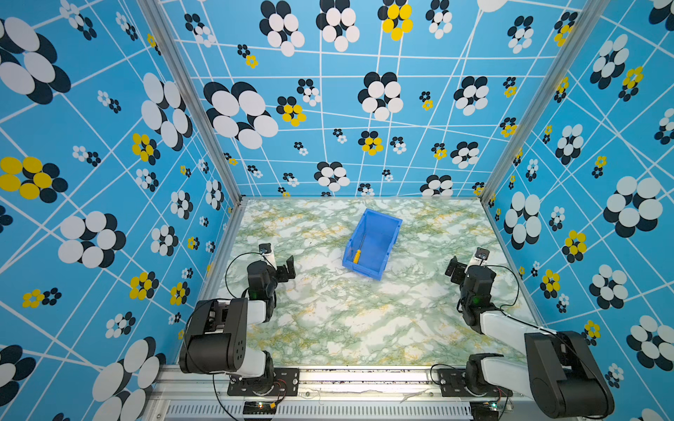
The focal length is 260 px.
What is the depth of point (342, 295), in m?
0.926
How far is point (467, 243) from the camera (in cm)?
106.0
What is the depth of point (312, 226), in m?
1.127
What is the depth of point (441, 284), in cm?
94.6
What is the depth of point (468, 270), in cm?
70.2
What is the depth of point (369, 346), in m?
0.820
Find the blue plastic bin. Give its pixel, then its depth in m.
(375, 234), 1.084 m
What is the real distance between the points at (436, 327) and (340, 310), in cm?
32.5
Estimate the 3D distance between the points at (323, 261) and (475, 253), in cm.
53.7
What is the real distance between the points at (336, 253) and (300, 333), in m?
0.333
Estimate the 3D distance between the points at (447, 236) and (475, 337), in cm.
39.9
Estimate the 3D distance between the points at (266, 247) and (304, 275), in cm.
23.1
